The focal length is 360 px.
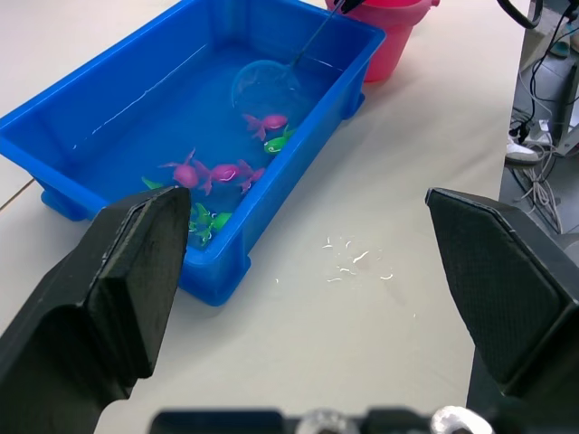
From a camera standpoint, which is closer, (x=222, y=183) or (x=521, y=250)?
(x=521, y=250)

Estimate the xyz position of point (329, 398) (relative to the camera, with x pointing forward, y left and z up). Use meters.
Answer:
(0.235, -0.028, -0.128)

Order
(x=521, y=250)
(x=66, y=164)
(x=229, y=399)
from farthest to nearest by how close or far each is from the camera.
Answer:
1. (x=66, y=164)
2. (x=229, y=399)
3. (x=521, y=250)

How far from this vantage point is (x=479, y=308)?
0.076 metres

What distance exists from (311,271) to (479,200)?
0.214 meters

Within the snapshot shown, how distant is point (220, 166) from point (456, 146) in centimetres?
25.4

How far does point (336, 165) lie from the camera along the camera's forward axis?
0.353 meters

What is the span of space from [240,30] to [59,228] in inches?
11.03

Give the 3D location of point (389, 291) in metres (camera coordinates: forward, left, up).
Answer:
(0.284, -0.081, -0.067)

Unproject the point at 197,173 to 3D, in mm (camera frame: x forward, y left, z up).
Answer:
(314, 79, 30)

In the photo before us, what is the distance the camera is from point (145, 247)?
0.213 feet

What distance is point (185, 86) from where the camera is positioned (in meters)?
0.366

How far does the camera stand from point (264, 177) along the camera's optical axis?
245 millimetres

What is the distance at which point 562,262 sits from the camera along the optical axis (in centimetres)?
6.1

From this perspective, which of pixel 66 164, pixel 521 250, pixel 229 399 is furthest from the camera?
pixel 66 164

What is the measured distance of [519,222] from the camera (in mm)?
70

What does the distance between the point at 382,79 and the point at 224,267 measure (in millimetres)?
313

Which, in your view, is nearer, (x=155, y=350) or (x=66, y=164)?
(x=155, y=350)

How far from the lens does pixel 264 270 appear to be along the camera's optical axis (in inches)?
11.17

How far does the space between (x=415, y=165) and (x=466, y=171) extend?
5.4 cm

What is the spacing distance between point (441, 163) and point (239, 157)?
20.9 cm

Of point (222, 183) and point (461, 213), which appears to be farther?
point (222, 183)

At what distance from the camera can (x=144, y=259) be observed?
0.065m
